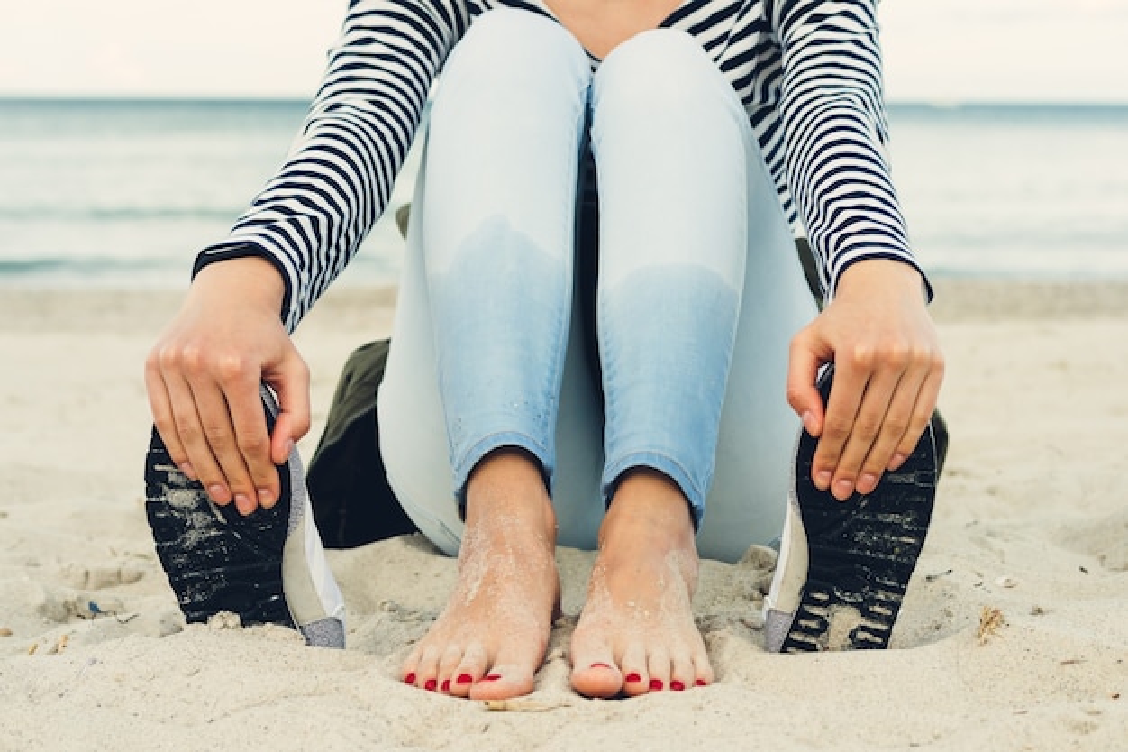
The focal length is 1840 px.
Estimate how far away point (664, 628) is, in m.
1.167
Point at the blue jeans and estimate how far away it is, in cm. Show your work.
Location: (651, 287)
Opposite edges: (554, 22), (591, 541)
Size in pixels = √((591 − 554)² + (541 − 22)²) = 520 px
Real size ≈ 36.4 cm
Distance from the camera = focal length × real size ÷ size in pixels = 1840 × 36.4 ÷ 520 = 128.8 cm
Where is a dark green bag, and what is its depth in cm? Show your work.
Location: (361, 460)
Opposite edges: (312, 471), (820, 303)
Size in pixels = √((820 − 312)² + (471 − 303)²) = 535 px
Real size ≈ 46.0 cm
Distance from the camera = focal length × real size ÷ size in pixels = 1840 × 46.0 ÷ 535 = 158.2 cm
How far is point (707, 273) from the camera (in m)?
1.237
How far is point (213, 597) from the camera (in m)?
1.219
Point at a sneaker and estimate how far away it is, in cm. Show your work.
Location: (847, 556)
Opposite edges: (797, 650), (930, 426)
Size in pixels = √((930 − 797)² + (650 − 426)²) = 261 px
Real size ≈ 16.7 cm
Distance from the camera = focal length × real size ÷ size in pixels = 1840 × 16.7 ÷ 261 = 117.7 cm
